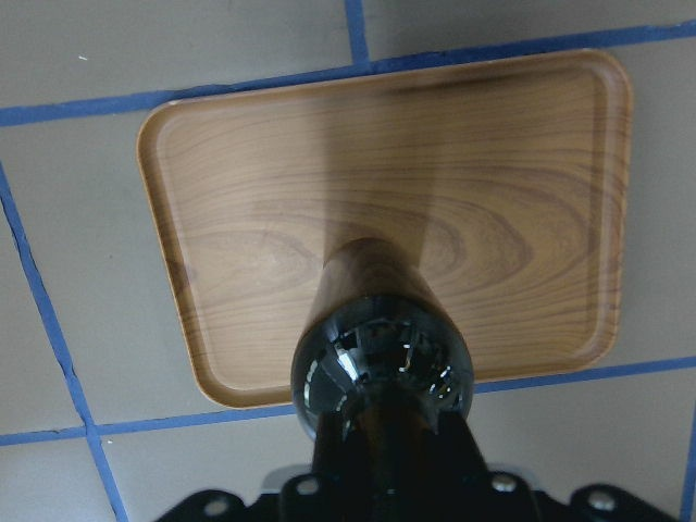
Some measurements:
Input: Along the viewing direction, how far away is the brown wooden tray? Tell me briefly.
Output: The depth of the brown wooden tray is 335 mm.
